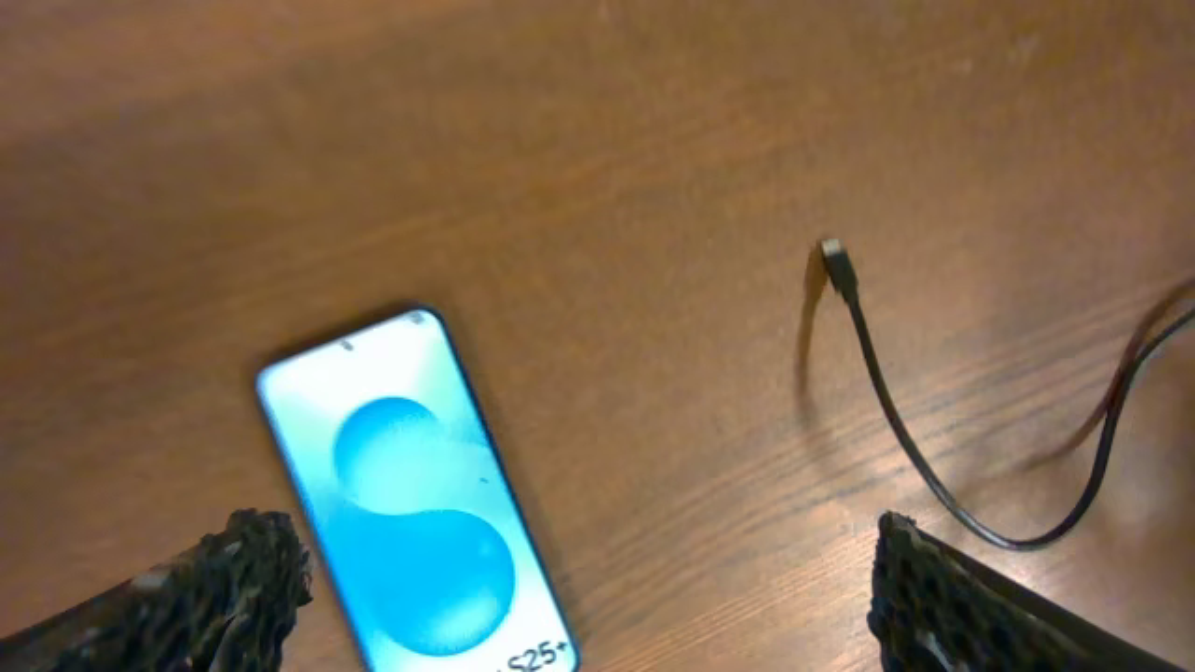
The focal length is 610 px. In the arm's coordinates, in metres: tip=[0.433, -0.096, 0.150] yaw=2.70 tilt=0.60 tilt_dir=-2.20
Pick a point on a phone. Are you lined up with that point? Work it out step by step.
Phone: at (450, 605)
Going straight down, the gripper lands at: (546, 468)
Gap right in the picture: about -0.036 m
Gap up in the picture: about -0.052 m
Picture right, in the arm's axes = (cos(yaw), sin(yaw)) = (cos(2.70), sin(2.70)) = (-0.904, 0.427)
Picture up, in the arm's axes = (-sin(yaw), cos(yaw)) = (-0.427, -0.904)
Move = gap right * picture right + gap up * picture up = -0.036 * (-0.904, 0.427) + (-0.052) * (-0.427, -0.904) = (0.055, 0.032) m
Target = tip + move = (0.433, -0.096) + (0.055, 0.032) = (0.488, -0.064) m
Length of the move = sqrt(0.055^2 + 0.032^2) = 0.064 m
Lined up (within 0.02 m)? 0.064 >= 0.02, so no
